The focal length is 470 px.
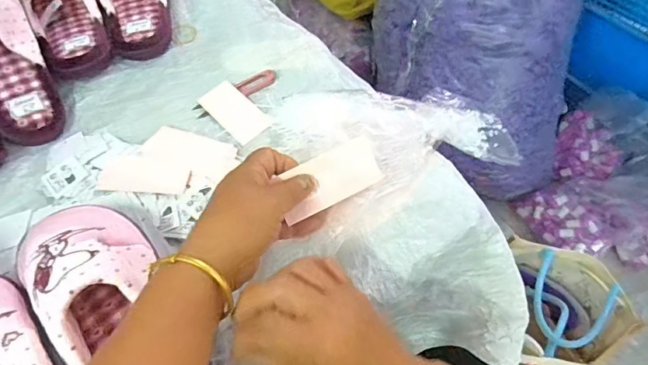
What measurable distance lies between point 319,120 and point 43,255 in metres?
0.275

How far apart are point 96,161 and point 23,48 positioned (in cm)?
16.5

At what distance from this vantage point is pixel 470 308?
0.537 m

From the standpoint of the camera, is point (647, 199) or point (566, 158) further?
point (566, 158)

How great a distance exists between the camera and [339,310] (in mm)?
317

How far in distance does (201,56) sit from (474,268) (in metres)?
0.416

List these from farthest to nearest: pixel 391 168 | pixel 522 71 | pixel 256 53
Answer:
pixel 522 71 → pixel 256 53 → pixel 391 168

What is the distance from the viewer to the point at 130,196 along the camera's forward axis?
0.474 metres

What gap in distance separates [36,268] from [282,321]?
203 millimetres

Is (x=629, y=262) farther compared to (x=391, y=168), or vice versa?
(x=629, y=262)

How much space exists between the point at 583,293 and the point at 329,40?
0.763m

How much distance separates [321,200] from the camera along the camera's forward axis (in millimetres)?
408

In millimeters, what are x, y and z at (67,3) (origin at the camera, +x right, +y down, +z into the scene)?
(-342, -239, 624)

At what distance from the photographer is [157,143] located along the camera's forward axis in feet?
1.697

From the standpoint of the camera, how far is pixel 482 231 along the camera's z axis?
468mm

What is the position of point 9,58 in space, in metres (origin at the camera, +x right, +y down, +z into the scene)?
(-0.361, -0.142, 0.535)

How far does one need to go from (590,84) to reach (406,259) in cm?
76.7

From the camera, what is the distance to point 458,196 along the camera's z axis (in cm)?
47.1

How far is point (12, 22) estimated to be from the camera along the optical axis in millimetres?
522

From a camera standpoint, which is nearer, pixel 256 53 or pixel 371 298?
pixel 371 298

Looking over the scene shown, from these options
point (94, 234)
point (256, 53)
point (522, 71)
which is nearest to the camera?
point (94, 234)

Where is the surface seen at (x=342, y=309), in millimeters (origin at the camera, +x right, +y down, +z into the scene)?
(12, 87, 319)

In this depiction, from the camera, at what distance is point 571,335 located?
31.31 inches
